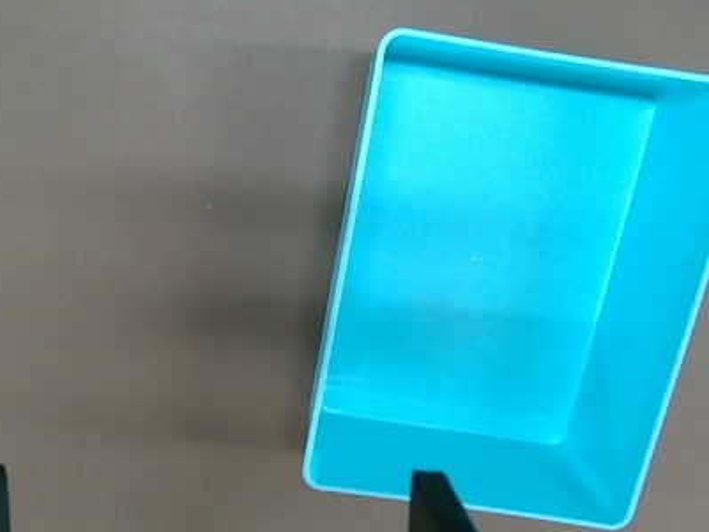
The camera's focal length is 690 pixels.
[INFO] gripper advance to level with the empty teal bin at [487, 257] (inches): 15.0
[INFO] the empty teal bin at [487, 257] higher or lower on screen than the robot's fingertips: higher
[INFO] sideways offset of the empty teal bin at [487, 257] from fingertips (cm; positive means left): -19.5
